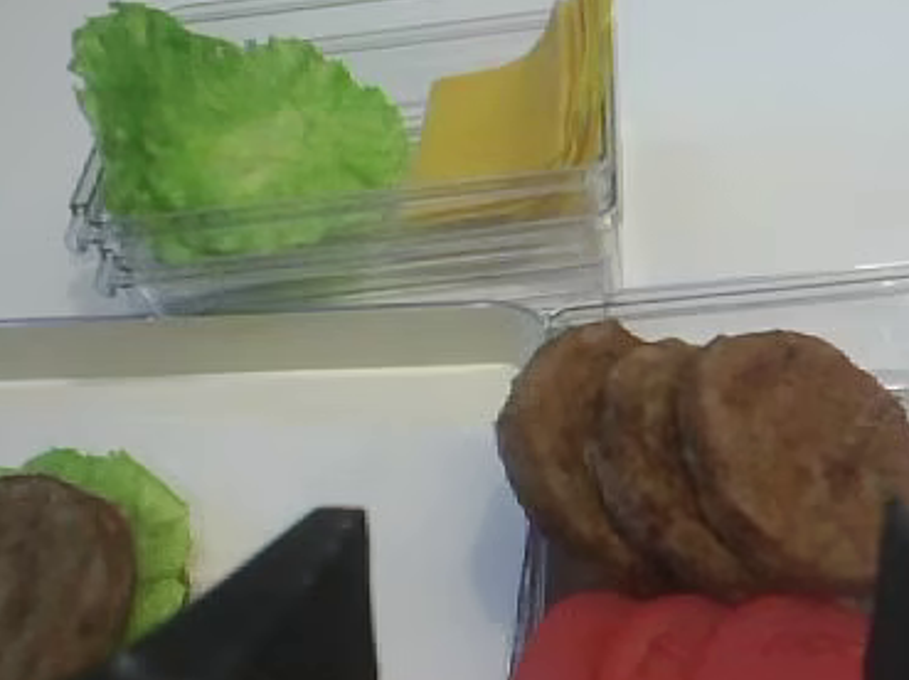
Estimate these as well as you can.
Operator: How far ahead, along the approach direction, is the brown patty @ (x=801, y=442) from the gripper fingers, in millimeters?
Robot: 222
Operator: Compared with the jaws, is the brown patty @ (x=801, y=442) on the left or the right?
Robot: right
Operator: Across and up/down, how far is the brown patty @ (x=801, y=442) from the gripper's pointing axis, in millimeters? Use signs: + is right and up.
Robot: [55, -92]
